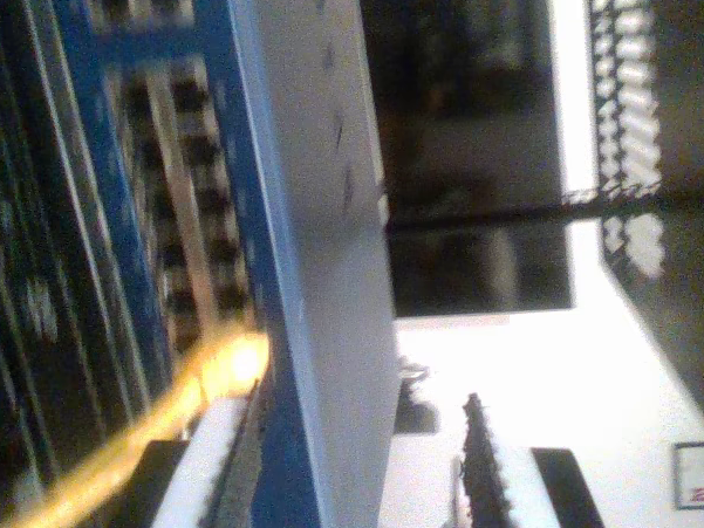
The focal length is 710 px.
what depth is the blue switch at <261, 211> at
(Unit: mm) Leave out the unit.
179
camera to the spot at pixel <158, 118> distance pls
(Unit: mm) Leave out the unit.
174
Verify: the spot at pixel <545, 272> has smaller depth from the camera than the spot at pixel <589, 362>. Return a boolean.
True
